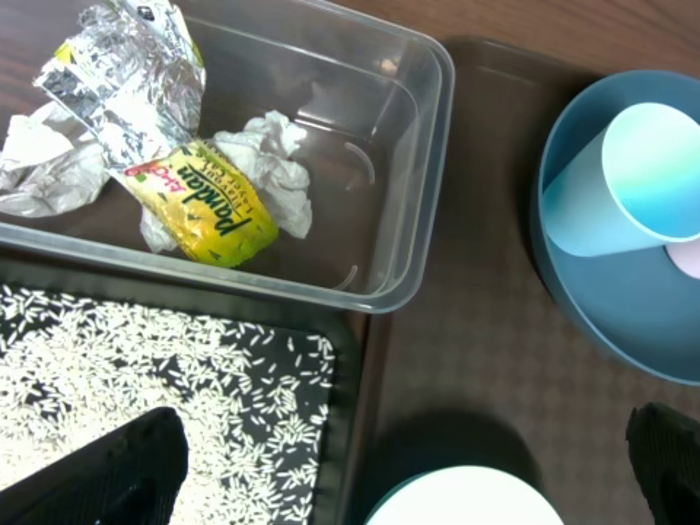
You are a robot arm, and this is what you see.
Question: How much lateral travel brings the tool tip in line with the pale blue bowl at pixel column 697, row 330, in centimeters?
Answer: Right: 20cm.

Question: Ignoring left-right and up-down, how far ahead of the fingers along the gripper's pointing direction is the pale blue bowl at pixel column 697, row 330, in centimeters?
Answer: 20cm.

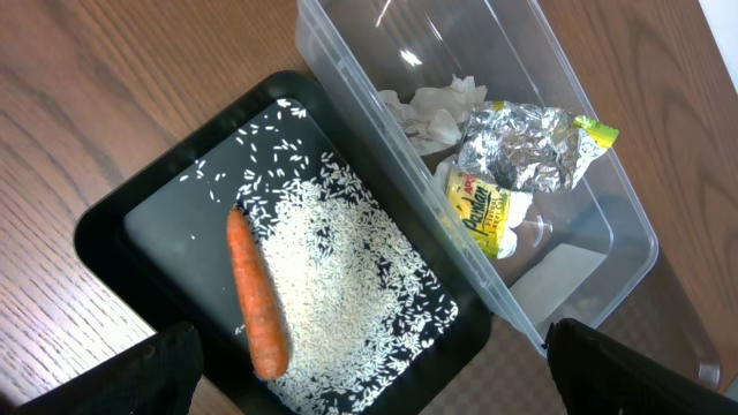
Question: How much lateral travel brings the tool tip in line with the carrot at pixel column 257, row 297, in centimeters?
Answer: Left: 8cm.

Question: Ignoring left-right and up-down, how far ahead of the fingers along the gripper's pointing direction is the carrot at pixel column 257, row 297, in centimeters?
Answer: 15cm.

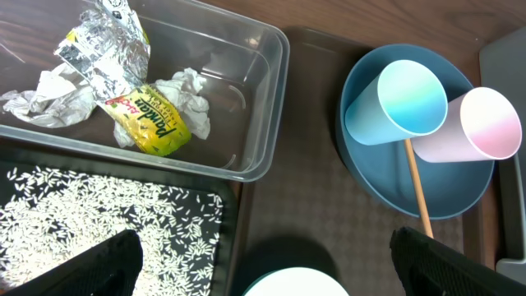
Question: How much lateral travel brings the tool tip in line with the pink cup at pixel column 479, row 134, in centimeters?
Answer: Right: 24cm.

Question: Ignoring left-right and up-down, how far ahead of the fingers along the gripper's pointing direction is the pale blue bowl at pixel column 455, row 181, in centimeters?
Answer: 20cm.

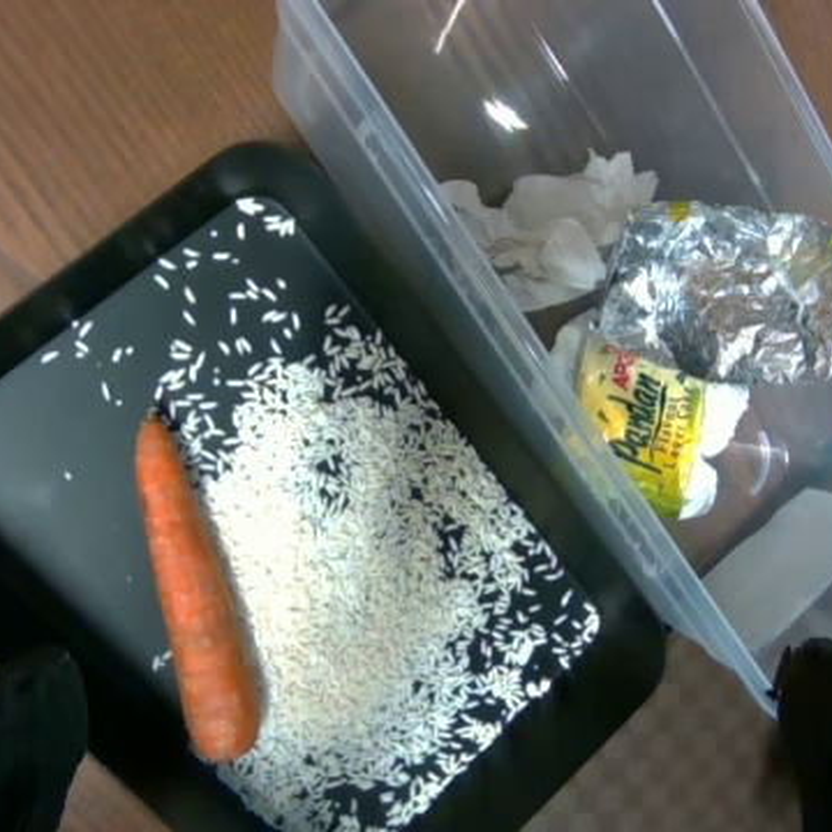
Question: How much lateral travel brings the tool tip in line with the carrot at pixel column 202, row 620, in centimeters?
Answer: Left: 8cm.

Question: Ignoring left-right and up-down, how far ahead of the fingers along the gripper's pointing direction is the carrot at pixel column 202, row 620, in centimeters?
Answer: 14cm.

